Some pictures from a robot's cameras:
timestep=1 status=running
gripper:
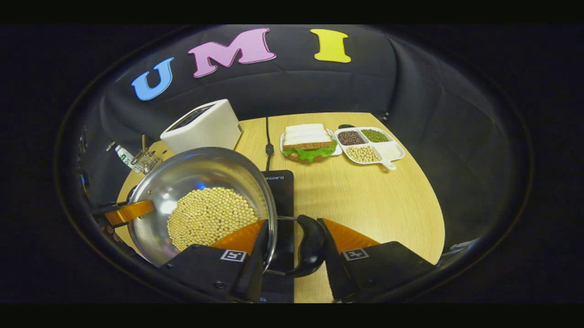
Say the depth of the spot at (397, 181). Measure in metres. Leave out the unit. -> 0.216
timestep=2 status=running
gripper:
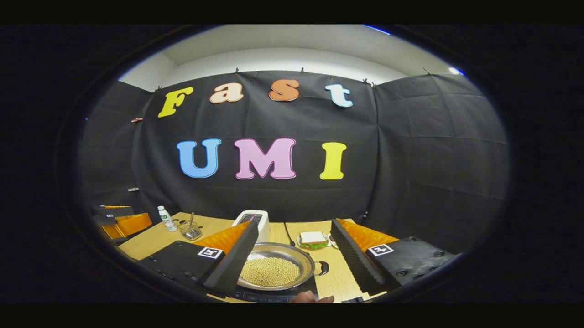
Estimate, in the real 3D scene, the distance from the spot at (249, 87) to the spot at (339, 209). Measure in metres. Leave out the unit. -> 1.103
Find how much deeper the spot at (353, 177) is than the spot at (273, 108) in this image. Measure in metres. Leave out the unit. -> 0.113
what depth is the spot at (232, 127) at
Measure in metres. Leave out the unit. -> 0.727
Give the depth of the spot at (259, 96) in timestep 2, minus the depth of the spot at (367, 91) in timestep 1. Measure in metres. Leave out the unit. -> 0.266
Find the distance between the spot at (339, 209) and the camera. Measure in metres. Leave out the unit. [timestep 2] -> 0.869
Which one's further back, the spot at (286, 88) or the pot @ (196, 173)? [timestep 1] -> spot at (286, 88)
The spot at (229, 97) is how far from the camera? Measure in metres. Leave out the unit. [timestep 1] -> 0.461
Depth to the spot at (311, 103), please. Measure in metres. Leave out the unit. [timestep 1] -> 0.526
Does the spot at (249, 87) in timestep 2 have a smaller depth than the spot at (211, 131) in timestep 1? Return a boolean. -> False
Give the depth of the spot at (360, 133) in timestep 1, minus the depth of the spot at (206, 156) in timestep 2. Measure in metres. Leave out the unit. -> -0.446
